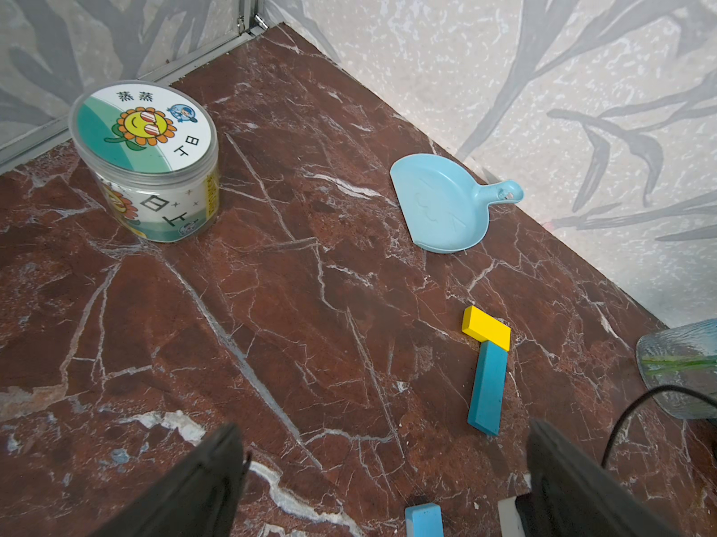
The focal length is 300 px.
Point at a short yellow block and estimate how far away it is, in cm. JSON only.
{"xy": [481, 327], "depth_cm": 36.0}
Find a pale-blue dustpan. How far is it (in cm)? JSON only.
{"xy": [446, 204], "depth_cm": 43.9}
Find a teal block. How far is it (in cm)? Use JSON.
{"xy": [488, 392], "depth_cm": 32.6}
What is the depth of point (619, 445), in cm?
39.8
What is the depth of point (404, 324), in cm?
33.4
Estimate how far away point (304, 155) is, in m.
0.371
